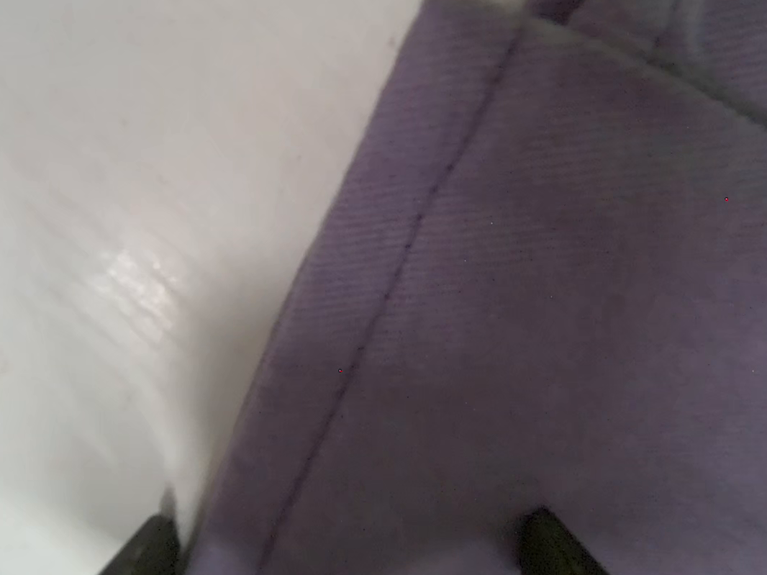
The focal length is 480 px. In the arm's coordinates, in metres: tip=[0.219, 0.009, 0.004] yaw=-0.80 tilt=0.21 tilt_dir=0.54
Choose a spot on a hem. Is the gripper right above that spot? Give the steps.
Hem: at (404, 223)
Where the gripper would land: (345, 532)
Gap right in the image ≈ 0.008 m
Gap up in the image ≈ 0.059 m
Image right, in the arm's axes = (cos(yaw), sin(yaw)) = (cos(-0.80), sin(-0.80)) = (0.697, -0.717)
Image up, in the arm's axes = (-sin(yaw), cos(yaw)) = (0.717, 0.697)
Move = gap right * image right + gap up * image up = 0.008 * (0.697, -0.717) + 0.059 * (0.717, 0.697) = (0.048, 0.035) m
Goal = tip + move = (0.219, 0.009) + (0.048, 0.035) = (0.267, 0.044) m
Distance to move = sqrt(0.048^2 + 0.035^2) = 0.059 m
Lined up (within 0.02 m)? 0.059 >= 0.02, so no
